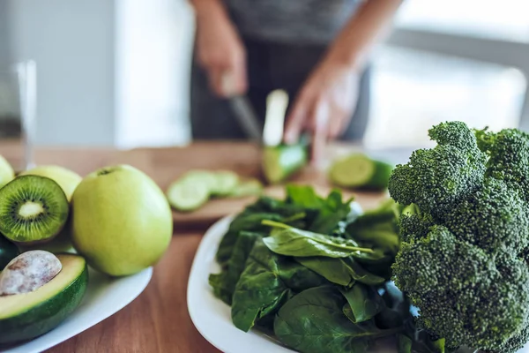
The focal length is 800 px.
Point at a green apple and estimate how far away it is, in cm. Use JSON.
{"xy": [121, 221], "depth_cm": 58.5}
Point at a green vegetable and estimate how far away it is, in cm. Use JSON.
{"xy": [312, 244], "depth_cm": 58.3}
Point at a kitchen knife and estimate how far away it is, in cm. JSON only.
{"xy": [242, 108], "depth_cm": 98.1}
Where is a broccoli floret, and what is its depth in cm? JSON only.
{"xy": [440, 170], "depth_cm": 52.4}
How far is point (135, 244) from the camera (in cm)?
59.1
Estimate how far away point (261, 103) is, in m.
1.082
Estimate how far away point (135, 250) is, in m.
0.591
